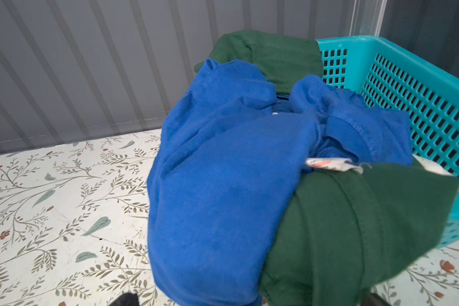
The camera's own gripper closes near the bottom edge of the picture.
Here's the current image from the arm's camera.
Query: Say whether the arm needs to shift left or right to align with the fabric at (360, 225).
Result: right
Query: What's the camera's distance to the fabric at (360, 225)? A rough figure will do.
Result: 4 in
